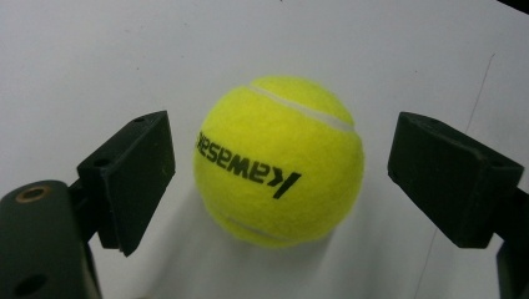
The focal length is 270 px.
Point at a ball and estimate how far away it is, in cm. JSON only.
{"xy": [278, 161], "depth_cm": 8.0}
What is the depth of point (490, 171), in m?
0.06
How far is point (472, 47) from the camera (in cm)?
19.9
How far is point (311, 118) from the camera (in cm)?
8.4
